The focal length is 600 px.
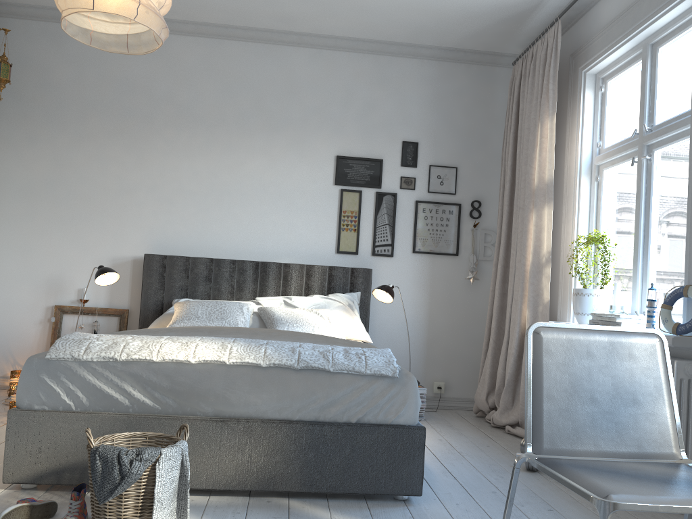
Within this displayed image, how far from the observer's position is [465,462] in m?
3.15

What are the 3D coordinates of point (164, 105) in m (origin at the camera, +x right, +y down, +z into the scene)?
(-1.38, -1.26, 4.57)

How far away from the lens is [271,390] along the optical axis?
2.38 meters

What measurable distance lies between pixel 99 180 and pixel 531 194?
3.12 m

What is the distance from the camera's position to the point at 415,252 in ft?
15.4

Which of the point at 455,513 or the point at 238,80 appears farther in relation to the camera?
the point at 238,80

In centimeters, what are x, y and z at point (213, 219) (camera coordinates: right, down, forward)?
(-101, -39, 458)

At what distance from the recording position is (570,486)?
1338 mm

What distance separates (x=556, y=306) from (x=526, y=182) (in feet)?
2.80

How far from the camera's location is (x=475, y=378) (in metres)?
4.73

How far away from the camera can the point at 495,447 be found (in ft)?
11.5

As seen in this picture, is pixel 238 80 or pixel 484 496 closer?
pixel 484 496

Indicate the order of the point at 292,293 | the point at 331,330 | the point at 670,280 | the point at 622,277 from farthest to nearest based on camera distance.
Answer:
the point at 292,293
the point at 331,330
the point at 622,277
the point at 670,280

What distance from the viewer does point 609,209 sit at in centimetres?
366

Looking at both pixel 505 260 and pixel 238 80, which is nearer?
pixel 505 260

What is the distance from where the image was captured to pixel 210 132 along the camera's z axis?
15.1 feet

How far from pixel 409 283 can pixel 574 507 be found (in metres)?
2.39

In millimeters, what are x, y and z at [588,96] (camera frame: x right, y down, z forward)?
(1549, -1111, 3821)

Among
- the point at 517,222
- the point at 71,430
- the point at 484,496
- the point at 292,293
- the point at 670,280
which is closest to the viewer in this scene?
the point at 71,430

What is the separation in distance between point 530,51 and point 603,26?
0.65m

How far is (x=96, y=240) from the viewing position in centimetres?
449

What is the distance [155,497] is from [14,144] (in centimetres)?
358

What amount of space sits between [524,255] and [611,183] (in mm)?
674
